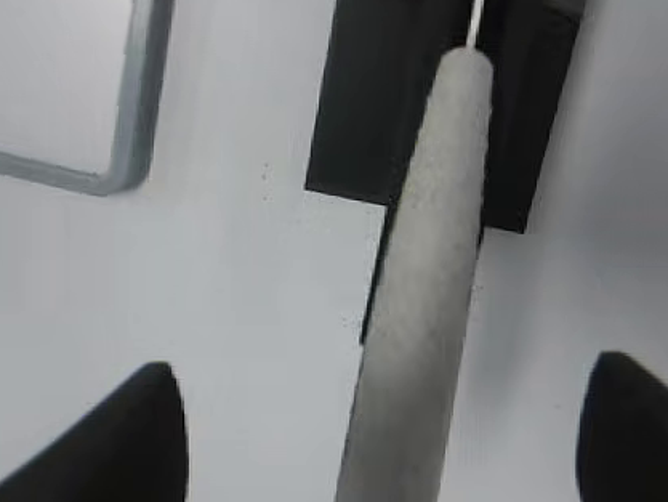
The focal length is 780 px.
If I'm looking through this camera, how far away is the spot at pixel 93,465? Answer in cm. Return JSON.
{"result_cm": 9.0}
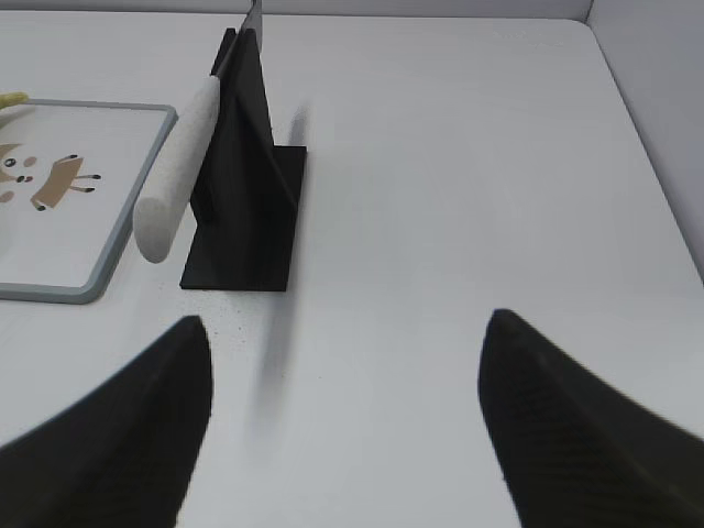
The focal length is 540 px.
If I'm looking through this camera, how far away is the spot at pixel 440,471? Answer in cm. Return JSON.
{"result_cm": 32.1}
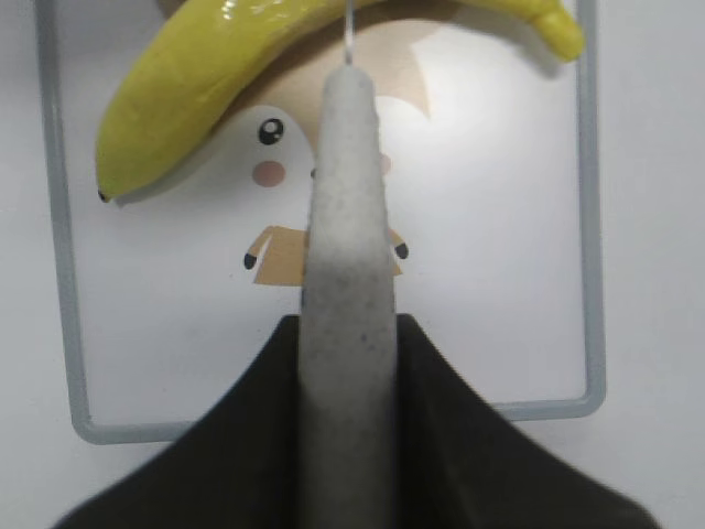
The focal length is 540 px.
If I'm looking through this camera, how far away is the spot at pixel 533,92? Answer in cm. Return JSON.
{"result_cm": 21.4}
